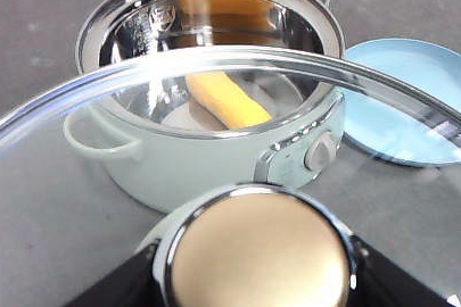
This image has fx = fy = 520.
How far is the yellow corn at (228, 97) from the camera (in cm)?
41.1
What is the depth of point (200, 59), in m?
0.186
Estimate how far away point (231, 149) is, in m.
0.392
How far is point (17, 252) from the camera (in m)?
0.469
